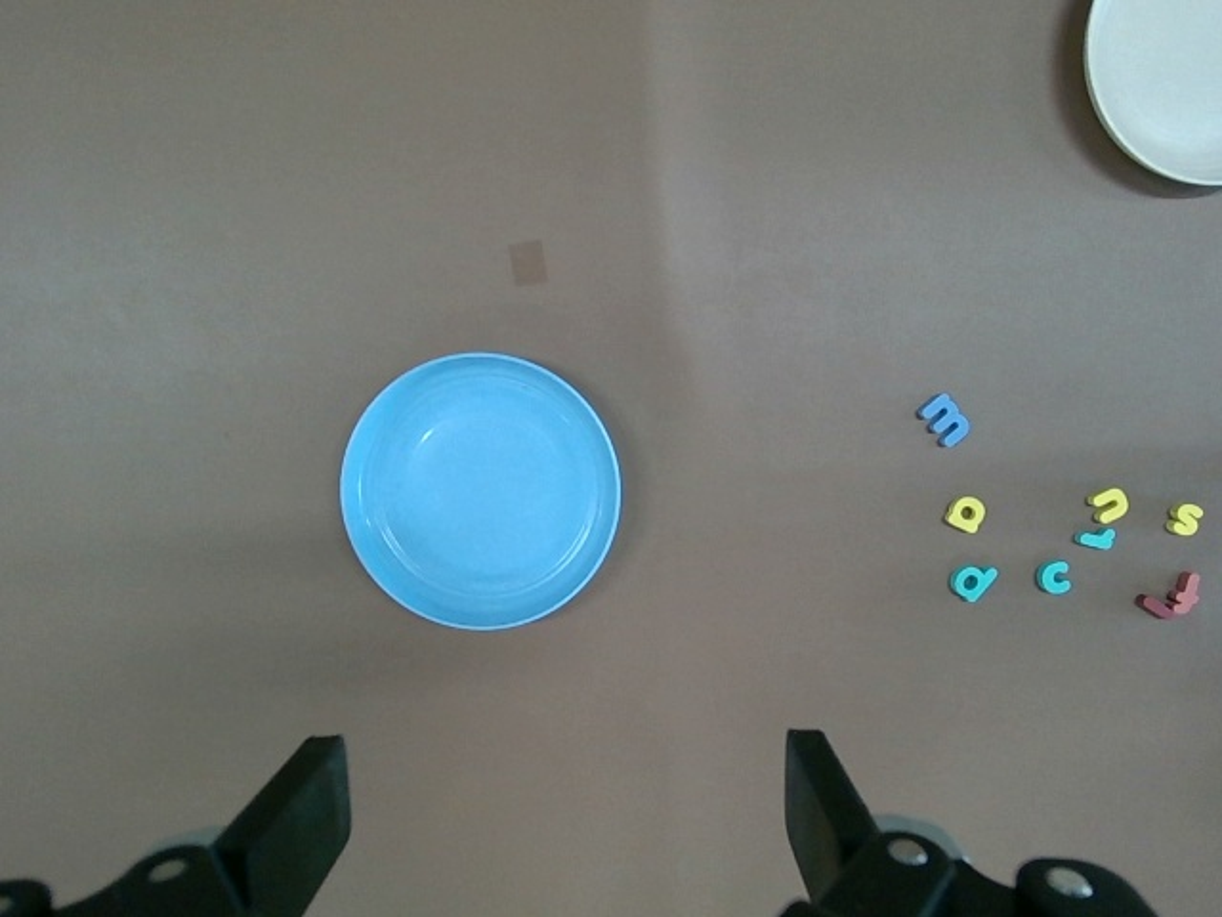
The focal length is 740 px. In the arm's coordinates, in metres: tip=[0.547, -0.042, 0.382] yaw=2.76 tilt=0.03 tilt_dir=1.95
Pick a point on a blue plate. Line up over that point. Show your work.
Blue plate: pixel (482, 469)
Spot straight below the gripper: (591, 494)
Error right in the image: about -0.079 m
Error up in the image: about 0.020 m
Image right, in the arm's axes = (cos(yaw), sin(yaw)) = (cos(2.76), sin(2.76)) = (-0.928, 0.372)
Image up, in the arm's axes = (-sin(yaw), cos(yaw)) = (-0.372, -0.928)
Move = error right * image right + error up * image up = -0.079 * (-0.928, 0.372) + 0.020 * (-0.372, -0.928) = (0.066, -0.048) m
New position = tip + move = (0.547, -0.042) + (0.066, -0.048) = (0.613, -0.090) m
Distance to move = sqrt(0.066^2 + (-0.048)^2) = 0.082 m
Lined up before the move (within 0.02 m)? 0.082 >= 0.02, so no
